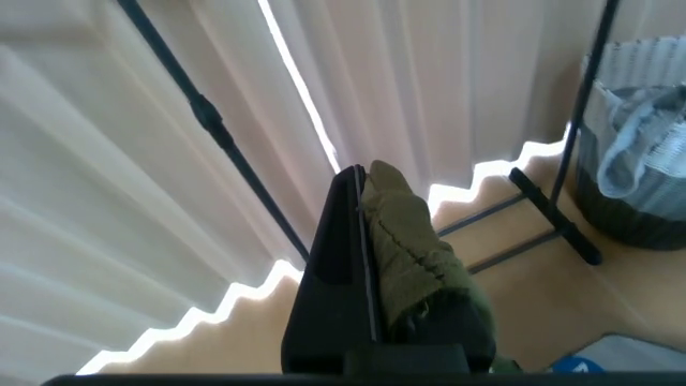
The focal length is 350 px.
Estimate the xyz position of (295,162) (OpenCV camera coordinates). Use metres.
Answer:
(-0.110, -0.078, 0.922)

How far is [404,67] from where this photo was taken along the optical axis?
2.663 feet

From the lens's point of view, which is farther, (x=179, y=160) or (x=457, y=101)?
(x=457, y=101)

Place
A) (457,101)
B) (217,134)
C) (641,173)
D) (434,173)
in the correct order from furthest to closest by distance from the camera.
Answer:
(434,173)
(457,101)
(641,173)
(217,134)

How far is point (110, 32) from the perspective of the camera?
0.545 meters

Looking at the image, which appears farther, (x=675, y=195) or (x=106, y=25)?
(x=675, y=195)

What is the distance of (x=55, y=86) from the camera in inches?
22.45

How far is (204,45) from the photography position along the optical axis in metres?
0.652

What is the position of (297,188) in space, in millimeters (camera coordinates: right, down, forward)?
(-115, -11, 1018)

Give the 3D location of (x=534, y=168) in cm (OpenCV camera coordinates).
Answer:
(69.5, -8.1, 121.9)

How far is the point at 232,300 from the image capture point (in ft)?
4.156

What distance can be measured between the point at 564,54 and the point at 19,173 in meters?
1.326

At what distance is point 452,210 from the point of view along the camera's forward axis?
121.7 cm

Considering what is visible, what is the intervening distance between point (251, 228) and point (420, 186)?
55.6 centimetres

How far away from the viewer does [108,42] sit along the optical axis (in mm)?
564

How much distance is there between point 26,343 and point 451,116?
4.649 ft

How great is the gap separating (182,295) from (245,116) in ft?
2.287

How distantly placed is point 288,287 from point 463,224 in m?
0.641

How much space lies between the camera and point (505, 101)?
3.308 feet

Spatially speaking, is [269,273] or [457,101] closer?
[457,101]

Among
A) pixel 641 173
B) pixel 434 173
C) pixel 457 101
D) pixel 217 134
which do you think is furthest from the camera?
pixel 434 173

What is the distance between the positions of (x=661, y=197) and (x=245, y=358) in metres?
1.229

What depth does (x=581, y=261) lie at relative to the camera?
0.998m
